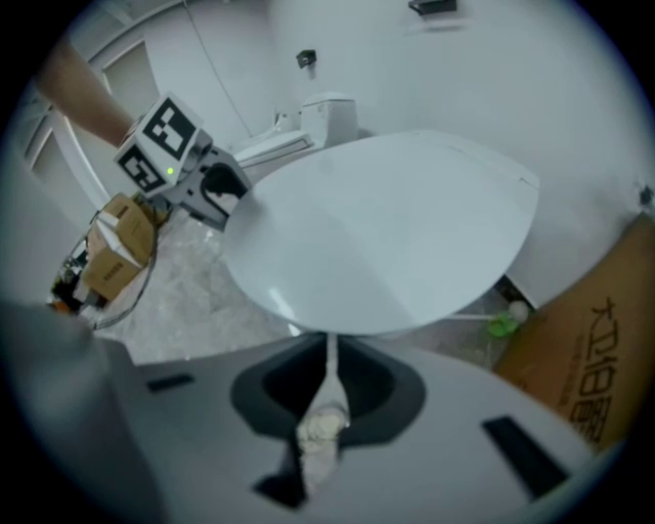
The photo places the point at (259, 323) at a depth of 57.8 cm.
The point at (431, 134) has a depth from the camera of 34.8 cm.
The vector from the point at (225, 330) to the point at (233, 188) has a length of 63.3 cm.
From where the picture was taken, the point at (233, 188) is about 22.0 cm away.
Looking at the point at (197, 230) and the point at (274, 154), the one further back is the point at (197, 230).
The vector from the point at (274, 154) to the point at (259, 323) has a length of 77.3 cm.
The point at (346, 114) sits 61.0 cm from the camera.
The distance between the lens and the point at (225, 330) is 56.0 cm.
